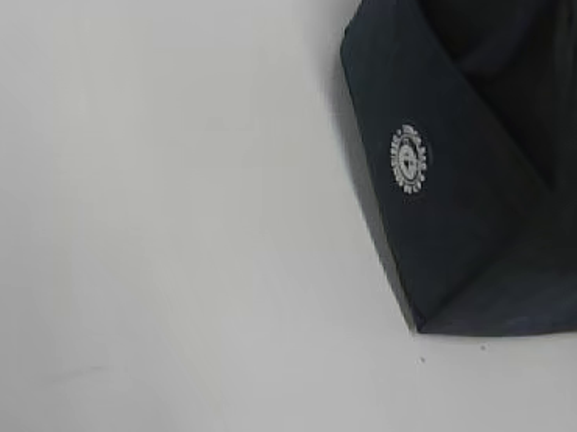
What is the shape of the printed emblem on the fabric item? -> Round, like a circular badge
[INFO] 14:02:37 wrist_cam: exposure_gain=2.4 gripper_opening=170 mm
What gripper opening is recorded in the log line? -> 170 mm
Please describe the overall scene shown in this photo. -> A dark fabric item, which resembles a bag, lies at the right side of the view and extends beyond the edge of the frame. It bears a pale printed emblem. The rest of the view is mostly a plain, whitish surface with a few small dark specks near the item.
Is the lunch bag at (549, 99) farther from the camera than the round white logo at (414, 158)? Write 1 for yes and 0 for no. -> 0
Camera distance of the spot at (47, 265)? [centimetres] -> approximately 36.6 cm
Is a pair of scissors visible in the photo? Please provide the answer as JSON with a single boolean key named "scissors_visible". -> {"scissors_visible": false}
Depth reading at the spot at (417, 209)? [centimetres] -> approximately 34.5 cm
